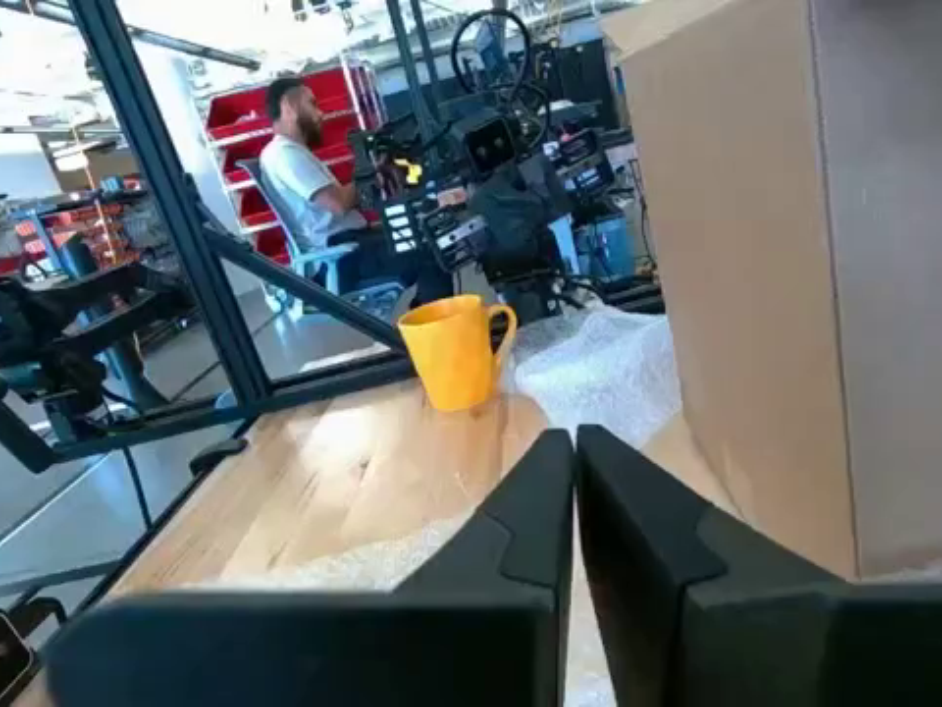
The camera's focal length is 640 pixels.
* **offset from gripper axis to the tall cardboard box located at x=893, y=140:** 9.4 centimetres to the right, 5.0 centimetres up
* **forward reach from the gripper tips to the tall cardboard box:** 8.9 centimetres
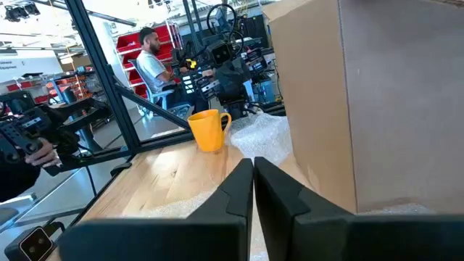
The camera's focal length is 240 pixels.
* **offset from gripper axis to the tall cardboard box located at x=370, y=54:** 9.3 centimetres to the right, 4.9 centimetres up
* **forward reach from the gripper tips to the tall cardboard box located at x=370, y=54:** 8.9 centimetres
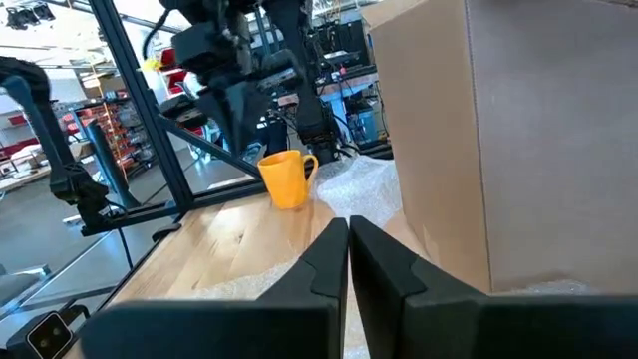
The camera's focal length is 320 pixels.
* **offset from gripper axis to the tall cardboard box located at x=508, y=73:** 9.3 centimetres to the right, 4.9 centimetres up
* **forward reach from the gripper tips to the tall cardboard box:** 8.8 centimetres
